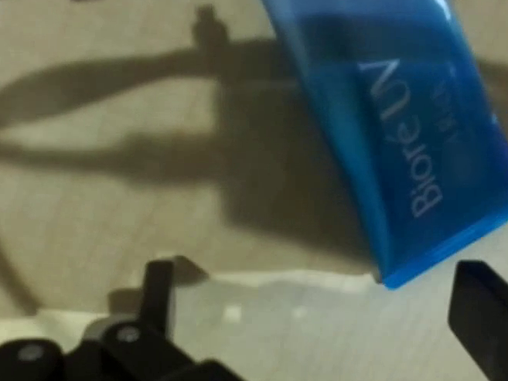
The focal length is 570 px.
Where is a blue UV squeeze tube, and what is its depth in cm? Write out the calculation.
Position in the image: (365, 23)
Edge pixels: (324, 135), (476, 69)
Apparent size = √((476 - 324)² + (135 - 69)²) = 166 px
True size ≈ 4.2 cm
Distance from the camera = focal length × true size / apparent size = 570 × 4.2 / 166 = 14.4 cm
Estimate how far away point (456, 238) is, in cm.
15.2
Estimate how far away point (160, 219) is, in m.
0.164
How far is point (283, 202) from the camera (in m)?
0.172
